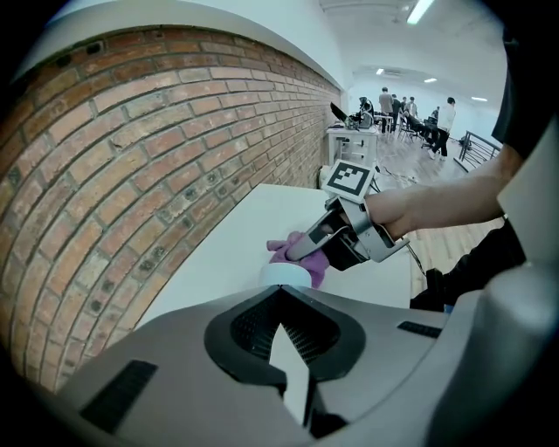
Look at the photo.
I want the one farther from the camera, the spot at column 251, row 177 or the cloth near column 301, row 257.
1: the spot at column 251, row 177
2: the cloth near column 301, row 257
-> 1
Which is the more faraway one, the spot at column 338, row 278 or the spot at column 287, row 193?
1: the spot at column 338, row 278
2: the spot at column 287, row 193
-> 2
Is the spot at column 341, row 328 further away from the camera than the spot at column 161, row 193?
1: Yes
2: No
-> 2
Please tell me whether the spot at column 348, row 131 or the spot at column 339, row 292 is farther from the camera.
1: the spot at column 348, row 131
2: the spot at column 339, row 292
-> 1
In three-dimensional space, how far apart are the spot at column 251, row 177 and the spot at column 339, row 292?
1: 109.9 cm
2: 55.4 cm
3: 14.1 cm
4: 28.0 cm
-> 2
